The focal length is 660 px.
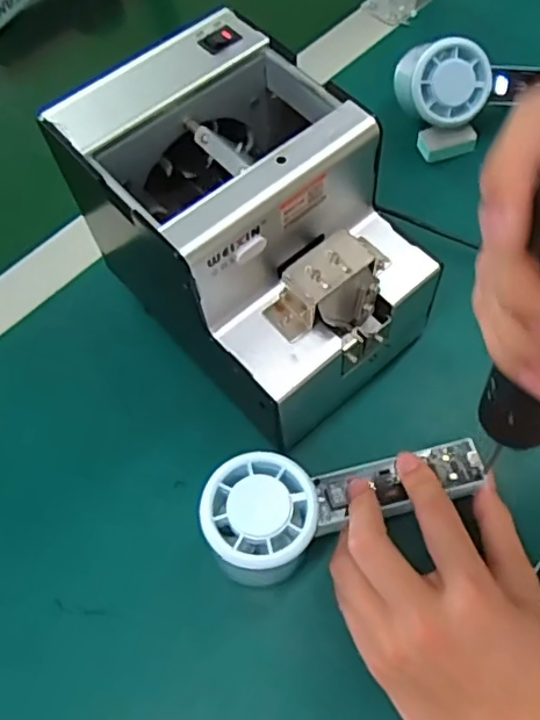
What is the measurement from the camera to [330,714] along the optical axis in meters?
0.34

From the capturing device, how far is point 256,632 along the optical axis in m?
0.36

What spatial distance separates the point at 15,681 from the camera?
0.35m

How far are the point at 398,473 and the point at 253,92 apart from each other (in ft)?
0.74

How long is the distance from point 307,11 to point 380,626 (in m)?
1.86

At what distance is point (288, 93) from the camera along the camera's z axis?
1.183 ft

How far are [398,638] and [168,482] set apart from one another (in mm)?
164

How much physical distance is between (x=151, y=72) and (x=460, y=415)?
260 millimetres

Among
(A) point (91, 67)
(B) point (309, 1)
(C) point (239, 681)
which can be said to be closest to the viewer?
(C) point (239, 681)

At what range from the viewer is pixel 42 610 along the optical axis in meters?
0.36

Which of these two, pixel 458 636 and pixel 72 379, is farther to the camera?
pixel 72 379

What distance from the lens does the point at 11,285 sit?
468mm

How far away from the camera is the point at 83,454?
407 mm

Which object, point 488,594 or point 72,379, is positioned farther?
point 72,379

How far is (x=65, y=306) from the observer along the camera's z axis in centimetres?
45.9

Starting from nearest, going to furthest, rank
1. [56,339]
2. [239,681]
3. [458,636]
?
[458,636]
[239,681]
[56,339]

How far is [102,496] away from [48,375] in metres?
0.09

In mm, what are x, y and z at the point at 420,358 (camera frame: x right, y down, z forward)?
(95, -1, 411)

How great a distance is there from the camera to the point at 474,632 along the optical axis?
0.940 feet

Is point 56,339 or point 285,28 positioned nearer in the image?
point 56,339

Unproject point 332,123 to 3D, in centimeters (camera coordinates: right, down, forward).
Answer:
(3.1, -11.6, 32.1)

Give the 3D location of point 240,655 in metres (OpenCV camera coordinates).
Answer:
(-0.015, 0.157, 0.355)

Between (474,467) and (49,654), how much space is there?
0.25 m
